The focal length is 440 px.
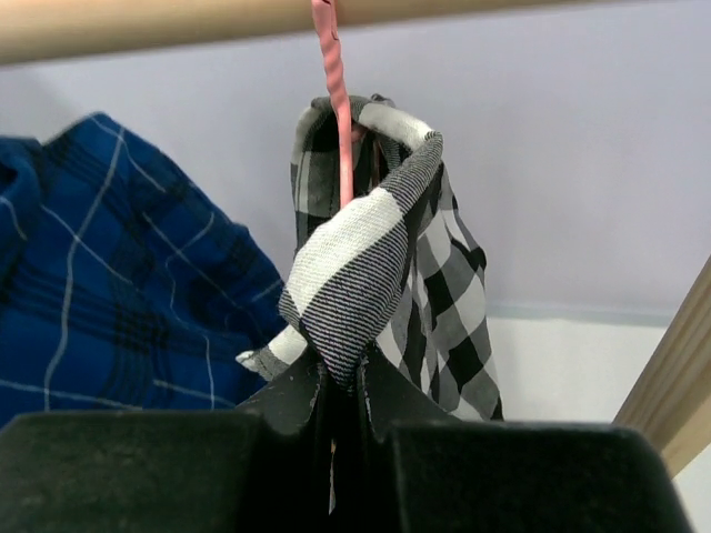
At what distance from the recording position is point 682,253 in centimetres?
58.2

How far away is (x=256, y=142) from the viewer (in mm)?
600

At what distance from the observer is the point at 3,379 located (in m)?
0.238

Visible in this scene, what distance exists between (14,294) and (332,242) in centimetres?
24.8

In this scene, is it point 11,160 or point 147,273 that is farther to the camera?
point 147,273

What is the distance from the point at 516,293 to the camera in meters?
0.702

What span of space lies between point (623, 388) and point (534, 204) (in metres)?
0.281

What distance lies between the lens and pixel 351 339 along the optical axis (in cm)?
10.9

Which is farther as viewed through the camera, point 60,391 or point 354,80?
point 354,80

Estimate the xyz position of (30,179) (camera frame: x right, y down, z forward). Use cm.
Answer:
(-20.2, -5.7, 26.8)

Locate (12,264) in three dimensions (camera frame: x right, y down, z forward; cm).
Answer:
(-20.6, -0.3, 25.9)

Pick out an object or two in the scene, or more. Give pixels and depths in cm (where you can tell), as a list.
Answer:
- pink wire (334, 100)
- rail (168, 27): 13.2 cm
- check cloth (361, 245): 11.0 cm

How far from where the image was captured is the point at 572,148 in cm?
51.1

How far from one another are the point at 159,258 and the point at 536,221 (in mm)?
478

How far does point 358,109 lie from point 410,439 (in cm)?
13.8

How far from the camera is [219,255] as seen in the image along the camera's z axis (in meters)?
0.515

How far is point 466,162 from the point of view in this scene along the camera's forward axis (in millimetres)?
555

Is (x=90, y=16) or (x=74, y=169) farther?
(x=74, y=169)
